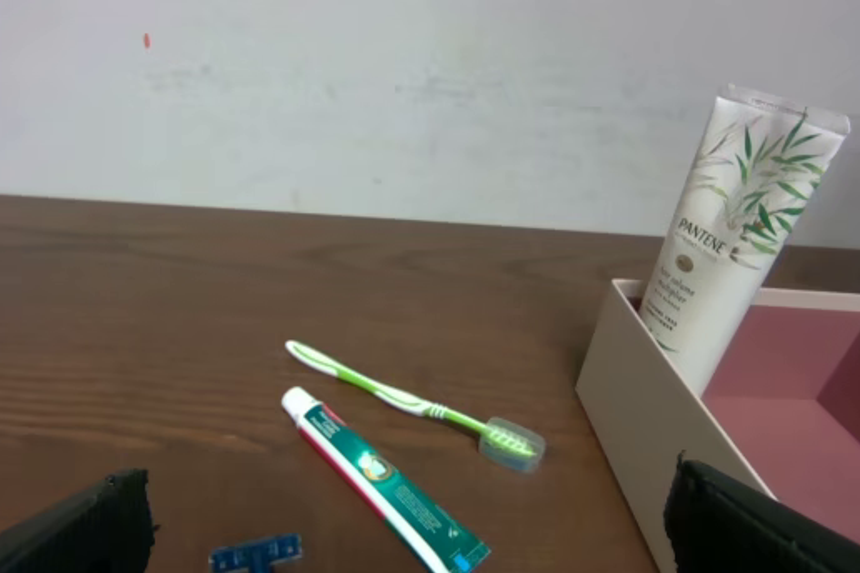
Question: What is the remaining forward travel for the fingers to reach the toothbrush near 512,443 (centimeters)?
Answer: Close to 17.7 cm.

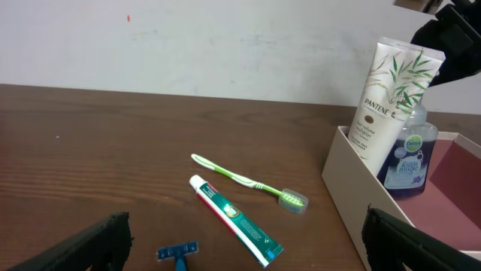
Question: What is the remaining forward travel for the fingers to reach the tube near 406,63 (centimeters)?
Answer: Close to 18.4 cm.

